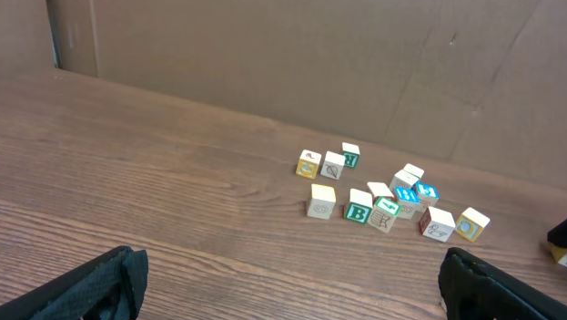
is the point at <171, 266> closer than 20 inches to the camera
yes
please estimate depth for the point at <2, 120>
about 16.6 inches
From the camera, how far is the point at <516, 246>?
about 16.4 inches
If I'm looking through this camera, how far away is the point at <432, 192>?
about 17.1 inches
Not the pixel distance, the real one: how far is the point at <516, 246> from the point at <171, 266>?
about 18.1 inches
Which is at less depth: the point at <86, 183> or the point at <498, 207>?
the point at <86, 183>
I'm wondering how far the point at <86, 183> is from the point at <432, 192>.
about 18.2 inches
